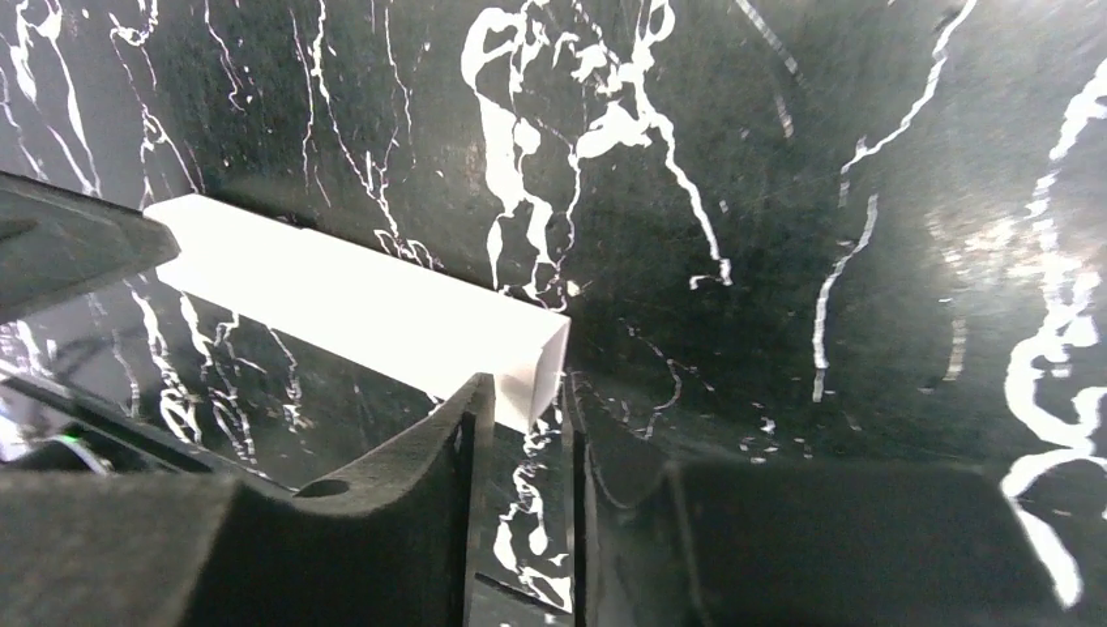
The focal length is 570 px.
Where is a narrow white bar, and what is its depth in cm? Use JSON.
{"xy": [413, 323], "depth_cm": 16.1}
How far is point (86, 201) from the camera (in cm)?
17.8
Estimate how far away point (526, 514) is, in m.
0.215
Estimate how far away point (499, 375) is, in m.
0.153
